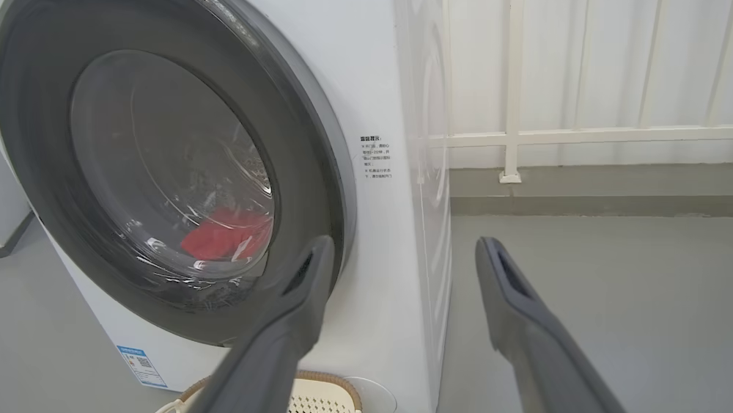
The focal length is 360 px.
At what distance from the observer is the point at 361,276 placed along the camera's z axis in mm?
435

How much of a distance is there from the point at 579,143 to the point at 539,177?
0.170 metres

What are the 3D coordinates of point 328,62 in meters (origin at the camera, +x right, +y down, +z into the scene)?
(-0.035, -0.133, 0.327)

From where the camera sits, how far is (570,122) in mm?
1057

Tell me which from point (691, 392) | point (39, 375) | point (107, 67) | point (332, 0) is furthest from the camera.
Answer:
point (39, 375)

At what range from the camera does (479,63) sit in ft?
3.343

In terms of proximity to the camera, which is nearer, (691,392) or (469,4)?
(691,392)

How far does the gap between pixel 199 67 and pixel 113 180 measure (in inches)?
10.70

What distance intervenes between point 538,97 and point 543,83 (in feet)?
0.148

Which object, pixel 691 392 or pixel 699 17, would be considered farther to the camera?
pixel 699 17

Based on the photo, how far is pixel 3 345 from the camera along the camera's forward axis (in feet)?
3.179

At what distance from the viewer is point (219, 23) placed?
0.292 m

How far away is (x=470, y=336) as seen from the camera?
0.706 m

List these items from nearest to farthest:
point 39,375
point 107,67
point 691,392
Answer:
point 107,67, point 691,392, point 39,375

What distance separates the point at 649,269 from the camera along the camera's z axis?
772mm

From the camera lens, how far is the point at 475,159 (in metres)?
1.166

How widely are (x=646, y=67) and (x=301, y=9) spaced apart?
108.7cm

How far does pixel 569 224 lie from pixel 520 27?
558 mm

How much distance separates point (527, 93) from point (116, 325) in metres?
1.142

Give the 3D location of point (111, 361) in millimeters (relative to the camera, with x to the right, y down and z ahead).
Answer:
(-569, 346, 842)

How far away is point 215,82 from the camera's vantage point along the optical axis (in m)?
0.351

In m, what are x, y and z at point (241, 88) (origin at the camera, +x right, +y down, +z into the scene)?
(-0.115, -0.109, 0.332)

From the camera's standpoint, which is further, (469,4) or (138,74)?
(469,4)
